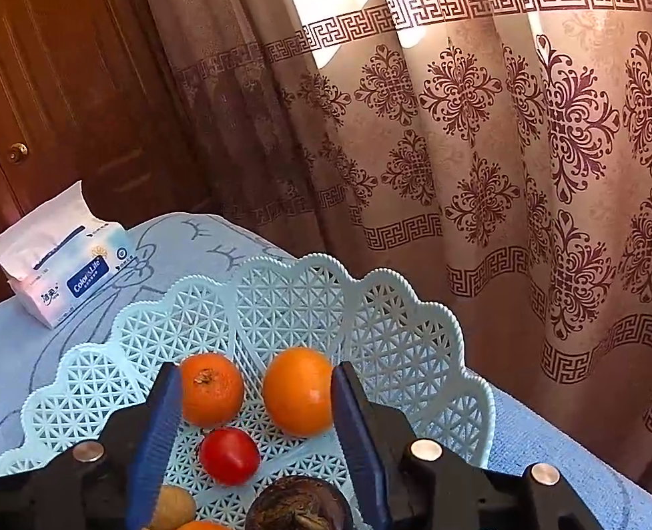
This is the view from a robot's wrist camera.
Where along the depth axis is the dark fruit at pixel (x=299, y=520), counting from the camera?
Close to 126 mm.
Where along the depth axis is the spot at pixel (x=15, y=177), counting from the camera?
Close to 1035 mm.
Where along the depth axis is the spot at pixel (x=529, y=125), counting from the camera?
Close to 417 mm.
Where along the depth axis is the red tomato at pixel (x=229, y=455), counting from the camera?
Close to 158 mm.
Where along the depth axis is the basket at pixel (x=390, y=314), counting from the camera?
Close to 188 mm.
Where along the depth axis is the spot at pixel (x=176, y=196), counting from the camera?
Close to 1317 mm.
